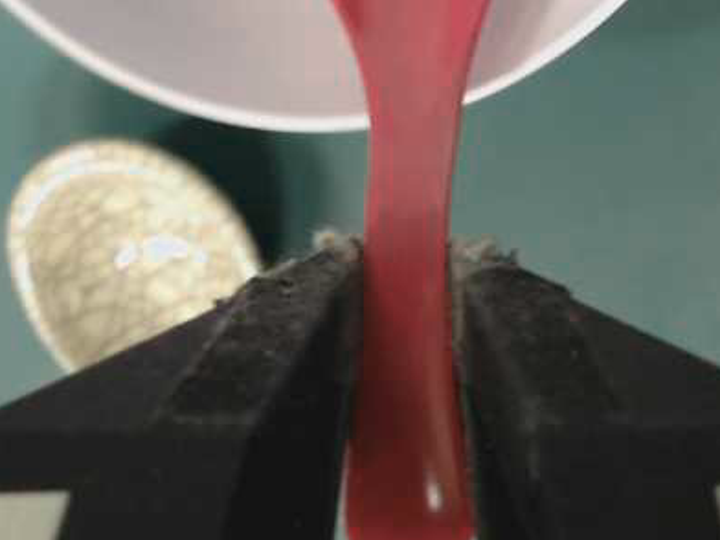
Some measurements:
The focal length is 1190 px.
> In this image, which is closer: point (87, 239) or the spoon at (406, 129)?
the spoon at (406, 129)
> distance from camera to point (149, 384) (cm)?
about 9.7 cm
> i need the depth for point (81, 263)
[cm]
about 30.3 cm
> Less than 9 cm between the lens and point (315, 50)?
no
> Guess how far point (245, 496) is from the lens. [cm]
about 8.3 cm
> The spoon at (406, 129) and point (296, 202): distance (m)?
about 0.139 m
